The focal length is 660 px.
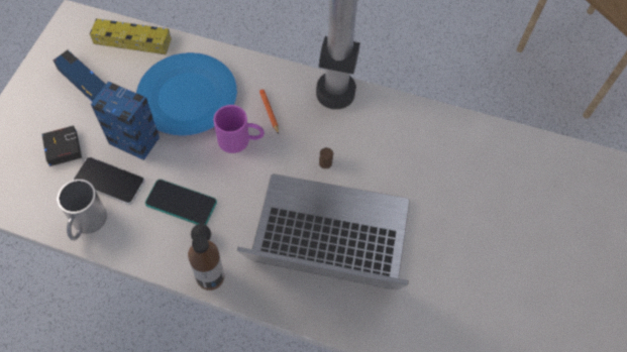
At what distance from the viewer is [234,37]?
109.37 inches

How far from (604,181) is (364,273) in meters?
0.637

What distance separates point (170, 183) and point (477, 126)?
69.5 centimetres

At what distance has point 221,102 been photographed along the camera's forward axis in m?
1.521

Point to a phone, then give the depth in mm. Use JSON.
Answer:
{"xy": [181, 202], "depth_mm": 1397}

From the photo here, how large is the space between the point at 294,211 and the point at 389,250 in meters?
0.211

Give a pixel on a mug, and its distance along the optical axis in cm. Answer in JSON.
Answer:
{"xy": [77, 201], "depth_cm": 137.2}

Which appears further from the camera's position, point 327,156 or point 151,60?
point 151,60

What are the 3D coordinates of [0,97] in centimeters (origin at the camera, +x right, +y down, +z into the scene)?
(-74.0, -18.7, 152.3)

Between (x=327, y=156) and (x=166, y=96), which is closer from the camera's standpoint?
(x=327, y=156)

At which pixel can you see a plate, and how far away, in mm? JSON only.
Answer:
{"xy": [187, 92], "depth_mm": 1540}

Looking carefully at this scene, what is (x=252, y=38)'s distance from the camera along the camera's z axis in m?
2.778

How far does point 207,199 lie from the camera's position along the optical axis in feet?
4.603

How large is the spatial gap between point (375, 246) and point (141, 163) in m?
0.540

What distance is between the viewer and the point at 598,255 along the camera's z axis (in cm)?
138.0

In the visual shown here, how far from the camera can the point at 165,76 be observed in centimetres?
155.5

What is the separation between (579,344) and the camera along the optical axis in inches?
50.85

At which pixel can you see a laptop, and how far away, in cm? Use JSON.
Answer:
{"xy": [331, 231], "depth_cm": 137.2}

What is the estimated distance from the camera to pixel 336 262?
4.397ft

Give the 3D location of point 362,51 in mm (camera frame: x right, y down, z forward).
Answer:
(202, -512, 2759)

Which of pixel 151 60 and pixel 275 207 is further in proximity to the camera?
pixel 151 60
